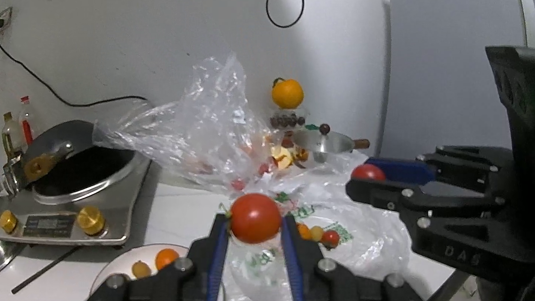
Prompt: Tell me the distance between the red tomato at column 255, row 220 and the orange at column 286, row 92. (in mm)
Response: 583 millimetres.

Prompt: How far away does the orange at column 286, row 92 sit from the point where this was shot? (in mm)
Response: 635 millimetres.

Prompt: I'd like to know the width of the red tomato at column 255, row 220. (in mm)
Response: 26 millimetres.

